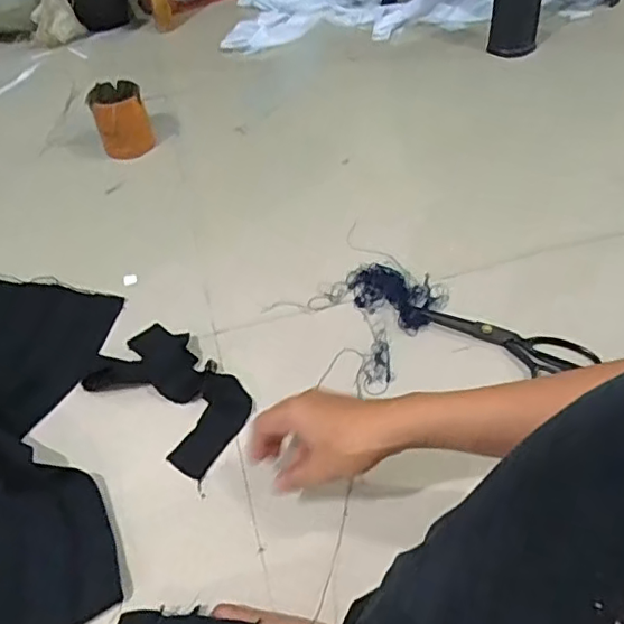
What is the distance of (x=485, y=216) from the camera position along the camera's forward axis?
4.927ft

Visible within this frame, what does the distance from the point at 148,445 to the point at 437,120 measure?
0.949m

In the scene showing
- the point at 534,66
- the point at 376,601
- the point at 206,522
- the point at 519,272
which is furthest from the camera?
the point at 534,66

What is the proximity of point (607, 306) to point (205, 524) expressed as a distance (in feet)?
2.133

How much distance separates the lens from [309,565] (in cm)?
58.5

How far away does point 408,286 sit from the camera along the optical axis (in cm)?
79.4

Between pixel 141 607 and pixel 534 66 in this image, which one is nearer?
pixel 141 607

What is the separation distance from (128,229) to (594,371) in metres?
0.669

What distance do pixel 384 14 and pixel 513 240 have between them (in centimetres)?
60.8

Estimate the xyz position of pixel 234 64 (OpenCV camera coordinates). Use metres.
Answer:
(-0.144, -0.461, 1.197)

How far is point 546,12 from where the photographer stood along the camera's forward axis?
131.1cm

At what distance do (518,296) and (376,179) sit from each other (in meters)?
0.582

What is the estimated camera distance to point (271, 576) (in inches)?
22.80

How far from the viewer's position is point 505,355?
28.49 inches

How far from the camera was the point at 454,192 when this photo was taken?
57.60 inches

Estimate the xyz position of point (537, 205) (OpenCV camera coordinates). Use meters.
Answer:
(0.514, -0.243, 1.469)

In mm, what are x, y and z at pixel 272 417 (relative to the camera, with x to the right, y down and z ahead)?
(-35, 94, 572)

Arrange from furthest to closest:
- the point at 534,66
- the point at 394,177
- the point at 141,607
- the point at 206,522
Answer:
1. the point at 394,177
2. the point at 534,66
3. the point at 206,522
4. the point at 141,607

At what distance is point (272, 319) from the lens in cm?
78.0

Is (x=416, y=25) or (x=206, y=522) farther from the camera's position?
(x=416, y=25)

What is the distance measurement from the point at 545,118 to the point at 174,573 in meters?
1.124

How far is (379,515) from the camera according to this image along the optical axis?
611 millimetres

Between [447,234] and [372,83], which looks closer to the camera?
[372,83]
